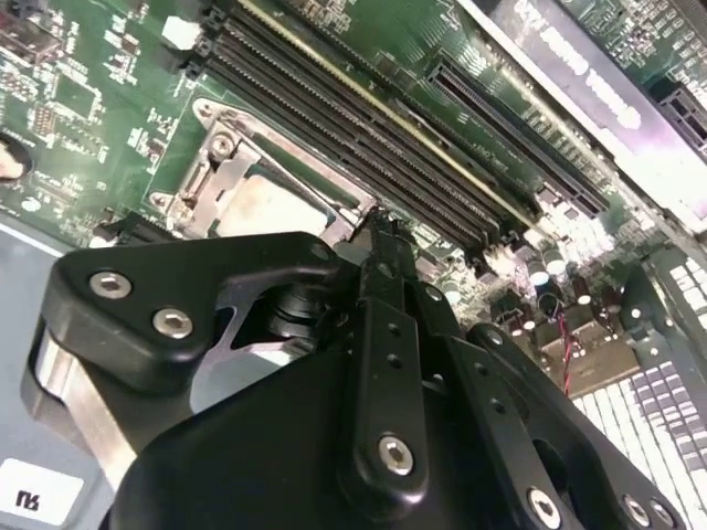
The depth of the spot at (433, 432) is 8 centimeters.
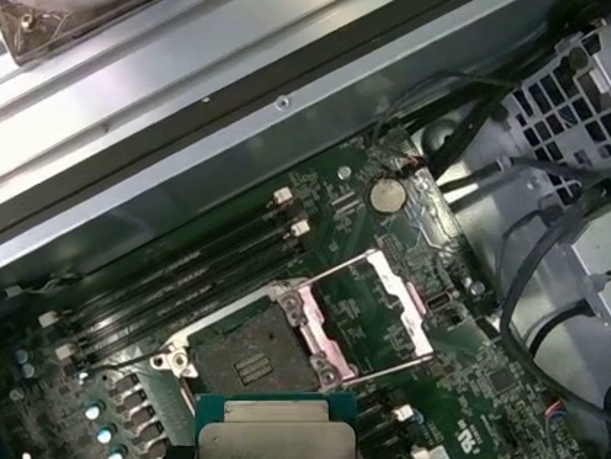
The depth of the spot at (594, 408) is 32 centimeters.
